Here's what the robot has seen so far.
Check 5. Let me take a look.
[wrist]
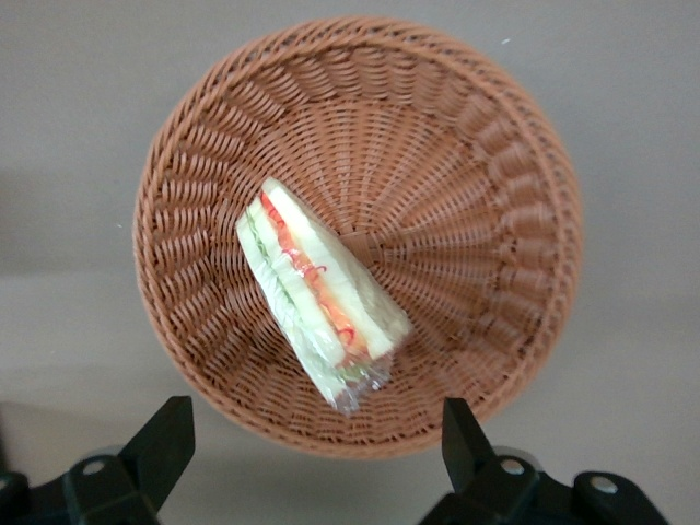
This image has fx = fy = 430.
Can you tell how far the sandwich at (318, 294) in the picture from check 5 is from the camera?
Roughly 23.5 centimeters.
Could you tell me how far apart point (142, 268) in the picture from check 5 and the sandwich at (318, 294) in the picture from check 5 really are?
Somewhere around 13.2 centimeters.
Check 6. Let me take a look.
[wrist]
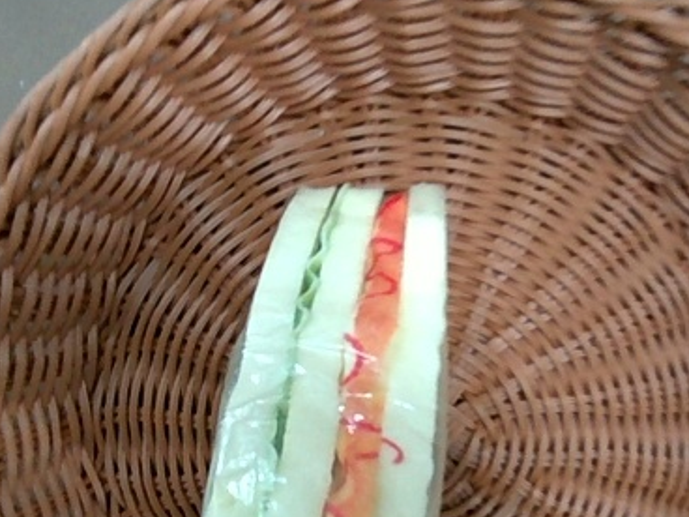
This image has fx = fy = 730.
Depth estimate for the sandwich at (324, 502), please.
Its depth is about 15.2 centimeters.
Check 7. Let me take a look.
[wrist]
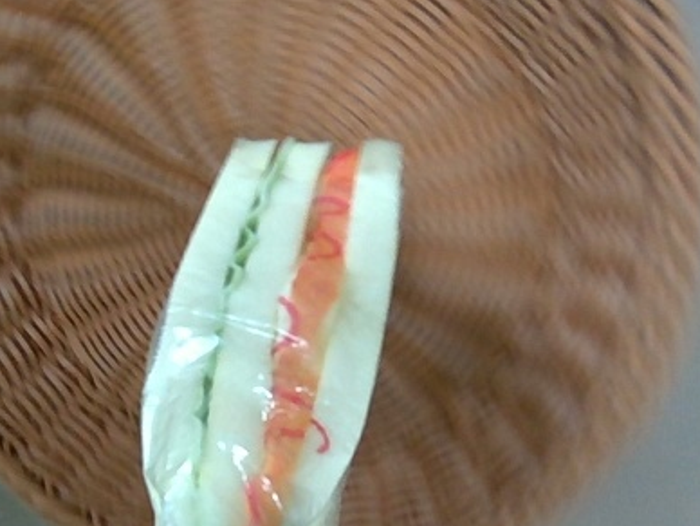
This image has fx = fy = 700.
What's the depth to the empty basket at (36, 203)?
The depth is 28.8 centimeters.
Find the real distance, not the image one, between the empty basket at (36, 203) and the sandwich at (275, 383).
approx 18.8 centimeters
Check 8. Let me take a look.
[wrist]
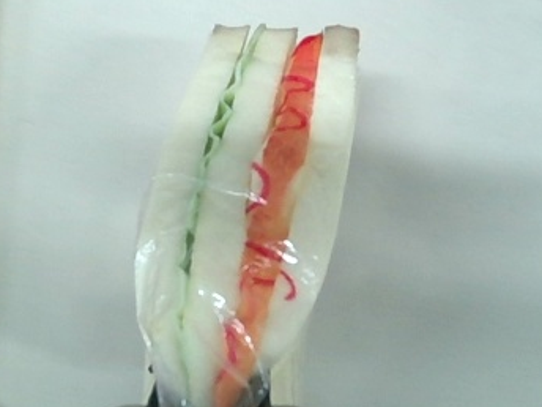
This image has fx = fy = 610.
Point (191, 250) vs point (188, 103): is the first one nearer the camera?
Yes.
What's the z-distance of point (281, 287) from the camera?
Maybe 13.5 centimeters.
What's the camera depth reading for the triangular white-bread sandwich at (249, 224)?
The depth is 13.9 centimeters.
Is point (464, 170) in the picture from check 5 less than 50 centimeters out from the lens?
Yes.
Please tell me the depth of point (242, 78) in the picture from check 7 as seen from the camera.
Approximately 27.4 centimeters.
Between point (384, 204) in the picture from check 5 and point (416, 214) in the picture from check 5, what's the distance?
2.5 centimeters or so.
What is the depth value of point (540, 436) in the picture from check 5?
Roughly 36.2 centimeters from the viewpoint.
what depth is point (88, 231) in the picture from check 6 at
Approximately 22.9 centimeters.
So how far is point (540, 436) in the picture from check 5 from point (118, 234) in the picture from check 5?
My estimate is 38.7 centimeters.
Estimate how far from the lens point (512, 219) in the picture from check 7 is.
27.4 centimeters, roughly.
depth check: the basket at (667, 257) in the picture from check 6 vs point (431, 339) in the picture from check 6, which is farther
Looks like the basket at (667, 257) in the picture from check 6.
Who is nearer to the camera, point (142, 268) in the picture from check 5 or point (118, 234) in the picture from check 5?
It's point (142, 268) in the picture from check 5.
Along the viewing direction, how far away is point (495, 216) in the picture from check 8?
Point (495, 216) in the picture from check 8 sits about 27.2 centimeters away.
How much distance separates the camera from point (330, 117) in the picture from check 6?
It's roughly 23.9 centimeters from the lens.
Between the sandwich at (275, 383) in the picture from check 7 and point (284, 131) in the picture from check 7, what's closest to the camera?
The sandwich at (275, 383) in the picture from check 7 is nearer the lens.
